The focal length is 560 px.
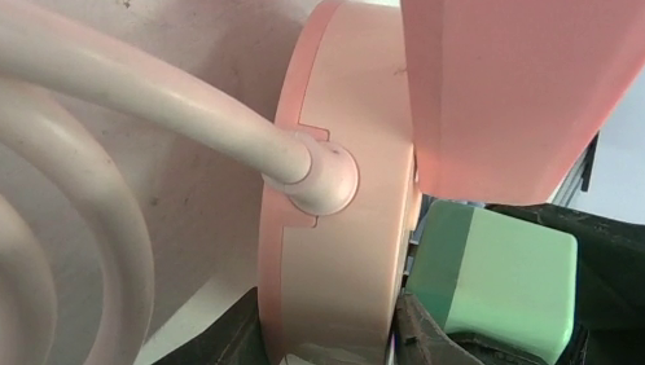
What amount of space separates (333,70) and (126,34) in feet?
0.142

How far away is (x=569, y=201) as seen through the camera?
2.211 feet

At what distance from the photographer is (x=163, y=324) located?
0.481ft

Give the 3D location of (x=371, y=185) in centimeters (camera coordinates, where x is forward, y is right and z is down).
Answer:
(10.9, 1.0, 0.1)

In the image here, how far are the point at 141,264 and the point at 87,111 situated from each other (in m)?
0.032

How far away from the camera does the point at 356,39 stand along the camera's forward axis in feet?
0.384

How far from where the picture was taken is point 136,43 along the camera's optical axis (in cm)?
12.2

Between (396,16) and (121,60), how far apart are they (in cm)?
7.0

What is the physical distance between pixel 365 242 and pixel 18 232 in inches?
2.41

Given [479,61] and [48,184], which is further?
[48,184]

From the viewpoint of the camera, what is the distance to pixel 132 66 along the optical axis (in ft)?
0.231

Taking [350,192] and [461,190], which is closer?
[350,192]

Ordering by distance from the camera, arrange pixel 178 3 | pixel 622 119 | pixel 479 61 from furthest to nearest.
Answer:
pixel 622 119
pixel 178 3
pixel 479 61

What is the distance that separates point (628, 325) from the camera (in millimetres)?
188

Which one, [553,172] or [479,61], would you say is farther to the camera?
[553,172]

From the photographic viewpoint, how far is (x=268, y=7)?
153 millimetres

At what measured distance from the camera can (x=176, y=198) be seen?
14.1 cm

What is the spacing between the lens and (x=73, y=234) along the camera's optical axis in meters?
0.119

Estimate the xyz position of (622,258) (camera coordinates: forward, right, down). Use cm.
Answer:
(16.4, 9.2, 2.3)

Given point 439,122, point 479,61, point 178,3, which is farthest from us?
point 178,3

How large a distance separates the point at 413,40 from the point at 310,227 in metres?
0.044

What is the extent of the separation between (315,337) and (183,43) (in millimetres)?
73

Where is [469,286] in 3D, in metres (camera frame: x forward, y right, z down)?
(0.147, 0.040, 0.028)
